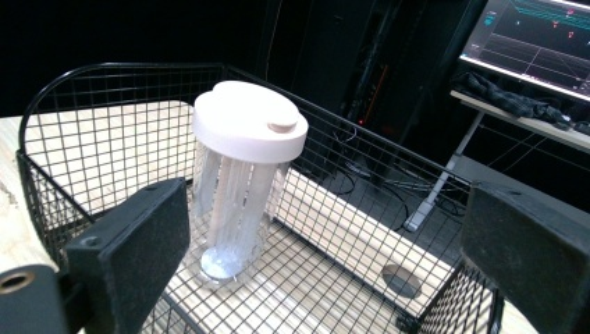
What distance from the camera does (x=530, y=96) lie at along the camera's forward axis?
146.6 centimetres

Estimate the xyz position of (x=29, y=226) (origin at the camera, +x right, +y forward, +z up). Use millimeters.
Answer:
(-263, 299, -59)

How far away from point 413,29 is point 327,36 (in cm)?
41.6

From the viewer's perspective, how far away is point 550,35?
1381mm

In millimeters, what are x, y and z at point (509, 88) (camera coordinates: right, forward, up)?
(1076, 1499, 392)

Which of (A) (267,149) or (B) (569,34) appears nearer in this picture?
(A) (267,149)

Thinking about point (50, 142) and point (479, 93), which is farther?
point (479, 93)

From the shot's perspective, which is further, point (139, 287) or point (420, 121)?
point (420, 121)

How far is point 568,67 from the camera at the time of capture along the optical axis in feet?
4.499

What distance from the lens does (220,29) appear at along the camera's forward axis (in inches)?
53.69

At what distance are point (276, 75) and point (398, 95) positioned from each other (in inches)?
25.86

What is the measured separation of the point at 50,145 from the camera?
41.4 cm

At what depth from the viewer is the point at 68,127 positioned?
1.516ft

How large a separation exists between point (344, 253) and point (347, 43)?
4.319ft

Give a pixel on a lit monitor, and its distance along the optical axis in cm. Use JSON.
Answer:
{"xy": [539, 38], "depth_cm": 140.3}

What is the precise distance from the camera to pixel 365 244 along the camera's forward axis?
407 mm

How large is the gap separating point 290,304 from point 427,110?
165.8 centimetres

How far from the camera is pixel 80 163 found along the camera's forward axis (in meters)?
0.399
